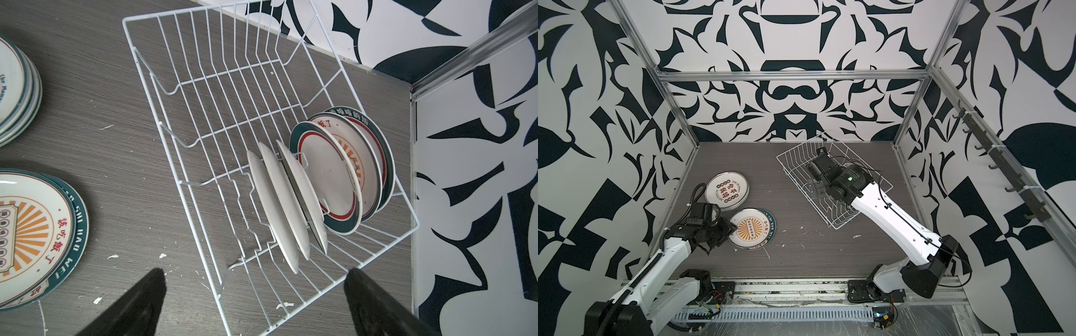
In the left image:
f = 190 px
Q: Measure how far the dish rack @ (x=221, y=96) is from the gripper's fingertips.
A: 0.375 m.
